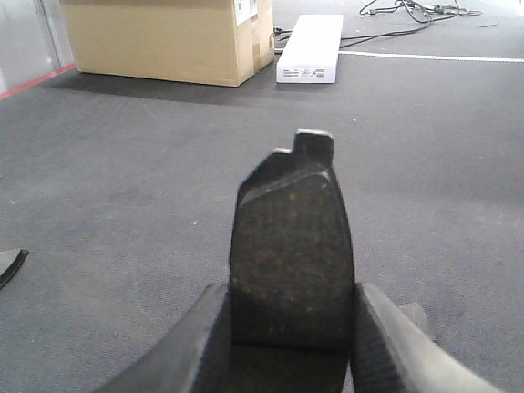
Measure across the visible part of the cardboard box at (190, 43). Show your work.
True span ≈ 50.5 cm
Edge pixels: (71, 43), (272, 43)
Span in the image = 272 − 71 = 201 px
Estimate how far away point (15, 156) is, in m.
0.781
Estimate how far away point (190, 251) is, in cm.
54.7
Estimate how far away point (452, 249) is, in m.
0.537
